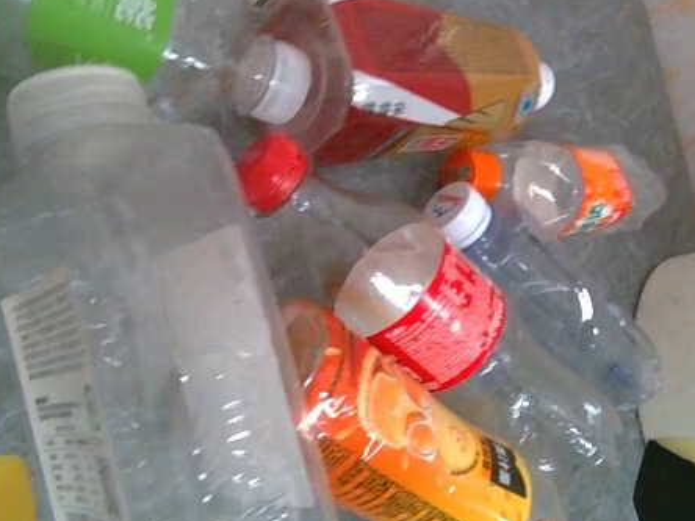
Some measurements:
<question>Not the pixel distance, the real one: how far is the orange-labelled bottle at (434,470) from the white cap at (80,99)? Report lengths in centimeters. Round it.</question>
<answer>About 18 cm.</answer>
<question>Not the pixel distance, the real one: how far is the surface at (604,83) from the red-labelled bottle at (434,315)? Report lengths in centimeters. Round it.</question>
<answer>About 36 cm.</answer>
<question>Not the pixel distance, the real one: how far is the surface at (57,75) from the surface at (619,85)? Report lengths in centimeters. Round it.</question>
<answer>About 49 cm.</answer>
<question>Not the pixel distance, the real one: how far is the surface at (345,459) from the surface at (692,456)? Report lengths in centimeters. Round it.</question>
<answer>About 14 cm.</answer>
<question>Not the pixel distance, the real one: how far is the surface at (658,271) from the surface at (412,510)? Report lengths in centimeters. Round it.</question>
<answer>About 35 cm.</answer>
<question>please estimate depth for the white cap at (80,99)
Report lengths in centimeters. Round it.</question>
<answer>Around 17 cm.</answer>
